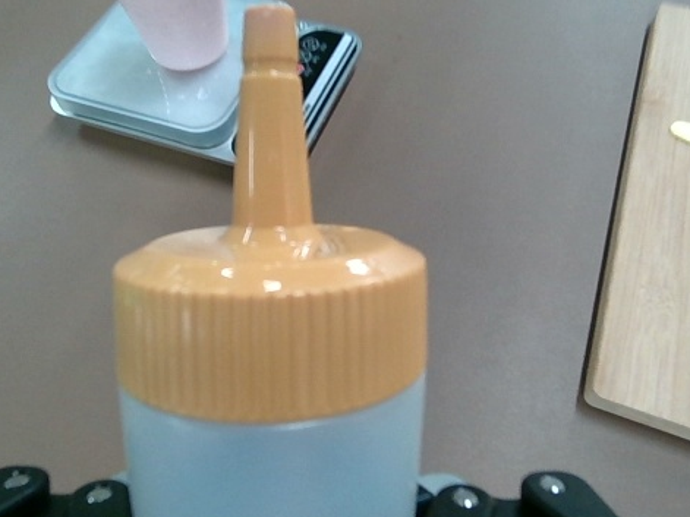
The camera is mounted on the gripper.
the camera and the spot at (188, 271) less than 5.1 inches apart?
yes
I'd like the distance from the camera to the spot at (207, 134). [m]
0.370 metres
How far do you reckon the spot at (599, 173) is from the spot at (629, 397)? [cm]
15.8 centimetres
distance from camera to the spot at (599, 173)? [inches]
14.9 inches
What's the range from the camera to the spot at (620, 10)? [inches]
18.0 inches
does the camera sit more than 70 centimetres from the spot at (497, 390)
no
